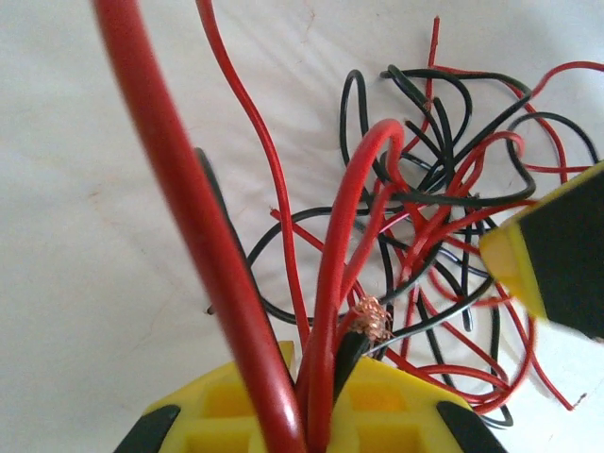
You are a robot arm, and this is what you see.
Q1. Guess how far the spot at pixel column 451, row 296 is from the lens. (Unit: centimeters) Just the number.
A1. 19.5

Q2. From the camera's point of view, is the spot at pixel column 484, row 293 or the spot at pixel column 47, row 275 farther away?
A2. spot at pixel column 484, row 293

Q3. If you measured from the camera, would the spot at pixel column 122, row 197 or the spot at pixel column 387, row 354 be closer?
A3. spot at pixel column 122, row 197

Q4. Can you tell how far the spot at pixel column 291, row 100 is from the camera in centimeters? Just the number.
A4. 18.2

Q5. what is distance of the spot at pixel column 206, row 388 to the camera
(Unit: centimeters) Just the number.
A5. 7.0

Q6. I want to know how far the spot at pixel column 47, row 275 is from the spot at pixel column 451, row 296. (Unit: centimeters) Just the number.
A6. 18.2

